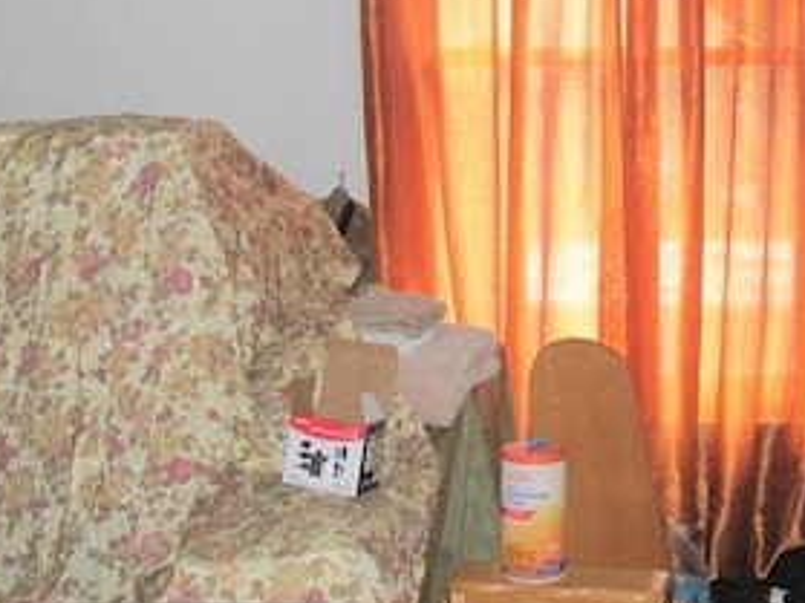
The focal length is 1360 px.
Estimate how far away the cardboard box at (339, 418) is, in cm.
218.8
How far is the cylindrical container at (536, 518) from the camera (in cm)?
212.9
